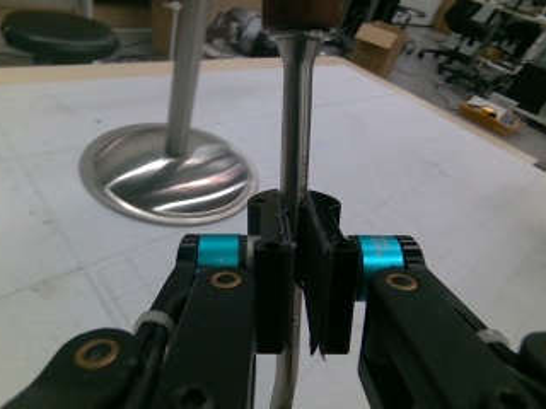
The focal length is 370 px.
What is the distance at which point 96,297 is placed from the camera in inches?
8.13

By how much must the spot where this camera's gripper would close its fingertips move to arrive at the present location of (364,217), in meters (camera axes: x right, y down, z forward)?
(0.078, 0.004, 0.225)

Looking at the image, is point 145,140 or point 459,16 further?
point 459,16

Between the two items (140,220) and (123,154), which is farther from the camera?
(123,154)

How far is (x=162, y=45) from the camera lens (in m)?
2.111

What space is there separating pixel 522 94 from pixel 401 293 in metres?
3.749

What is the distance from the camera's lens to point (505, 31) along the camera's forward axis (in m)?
3.508

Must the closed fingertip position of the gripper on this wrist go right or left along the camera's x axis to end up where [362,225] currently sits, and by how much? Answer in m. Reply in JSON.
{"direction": "right", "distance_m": 0.074}

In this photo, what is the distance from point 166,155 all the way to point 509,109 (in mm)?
3122

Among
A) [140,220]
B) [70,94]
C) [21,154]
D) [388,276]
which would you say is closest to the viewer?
[388,276]

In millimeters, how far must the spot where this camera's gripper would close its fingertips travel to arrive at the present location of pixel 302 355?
128

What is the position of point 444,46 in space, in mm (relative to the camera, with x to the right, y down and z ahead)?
(1735, -1602, 3827)

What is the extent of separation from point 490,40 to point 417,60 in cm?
64.9

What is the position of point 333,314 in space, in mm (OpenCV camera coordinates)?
(12, 21, 72)

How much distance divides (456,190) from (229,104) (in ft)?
0.925

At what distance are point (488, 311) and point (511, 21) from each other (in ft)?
13.574

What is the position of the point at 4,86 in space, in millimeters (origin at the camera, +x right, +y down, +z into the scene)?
(-270, -119, 356)

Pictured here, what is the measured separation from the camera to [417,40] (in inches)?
152.43

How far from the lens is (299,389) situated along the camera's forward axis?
197 millimetres

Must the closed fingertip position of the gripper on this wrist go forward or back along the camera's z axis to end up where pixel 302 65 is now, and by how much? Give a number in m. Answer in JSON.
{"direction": "back", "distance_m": 0.029}

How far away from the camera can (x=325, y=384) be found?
20.3 cm

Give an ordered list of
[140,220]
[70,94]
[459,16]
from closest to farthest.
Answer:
[140,220] → [70,94] → [459,16]

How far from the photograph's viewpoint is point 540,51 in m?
3.320

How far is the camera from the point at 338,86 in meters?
0.613

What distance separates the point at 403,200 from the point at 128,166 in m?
0.263

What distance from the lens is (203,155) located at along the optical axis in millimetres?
327

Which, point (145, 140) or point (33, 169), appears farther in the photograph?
point (145, 140)
